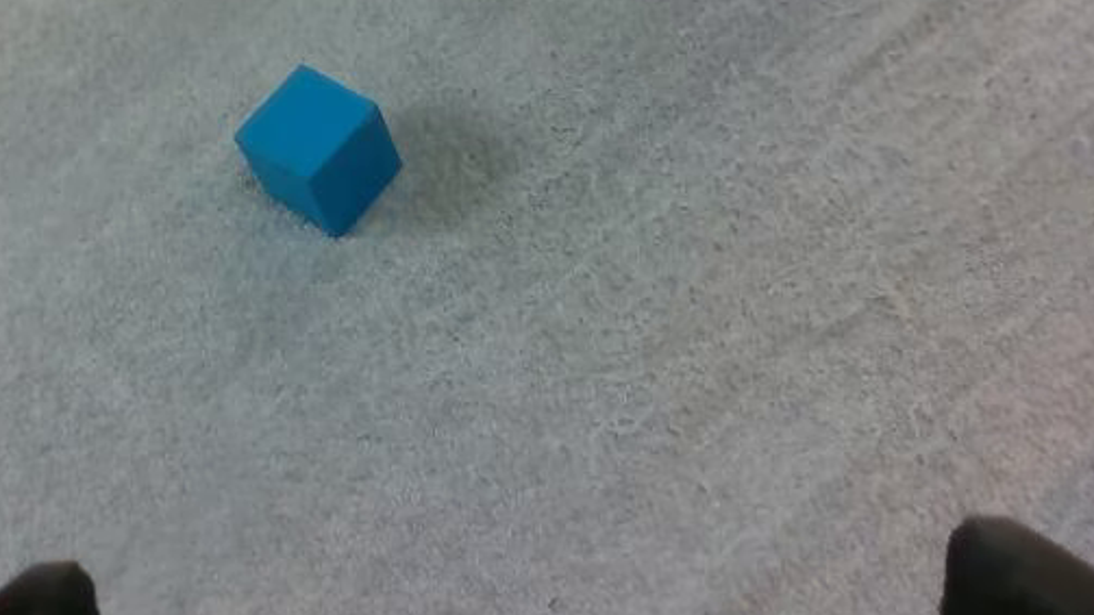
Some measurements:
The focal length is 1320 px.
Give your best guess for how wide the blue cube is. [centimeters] 5 cm
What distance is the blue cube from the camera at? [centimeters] 47 cm
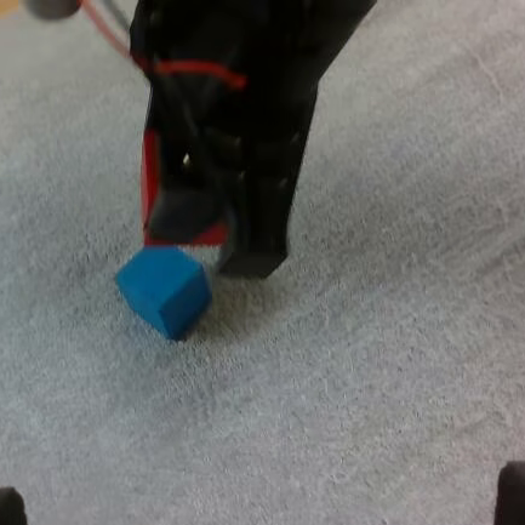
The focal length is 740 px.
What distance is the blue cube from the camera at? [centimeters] 44 cm
